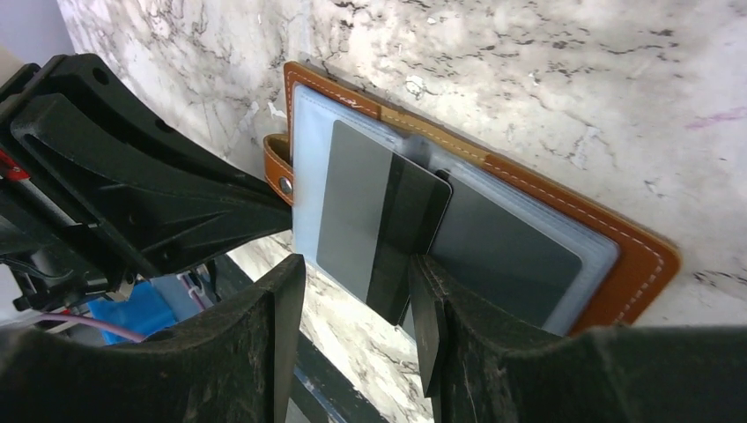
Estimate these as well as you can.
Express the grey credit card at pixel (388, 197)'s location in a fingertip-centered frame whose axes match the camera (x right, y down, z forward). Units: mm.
[11, -25, -2]
